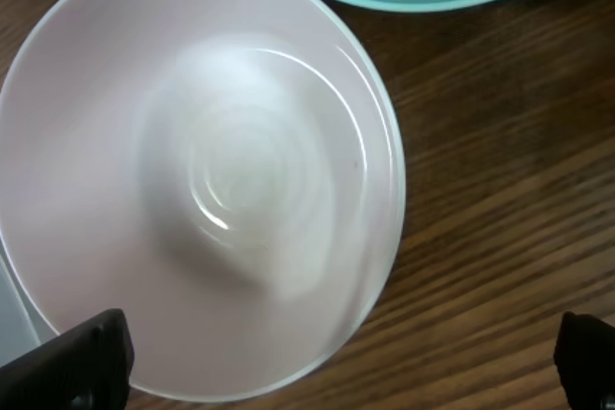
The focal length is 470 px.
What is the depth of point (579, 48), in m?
0.145
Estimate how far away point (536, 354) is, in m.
0.154
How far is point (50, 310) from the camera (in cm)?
13.4
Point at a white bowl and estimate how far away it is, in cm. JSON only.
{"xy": [198, 158], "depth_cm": 17.0}
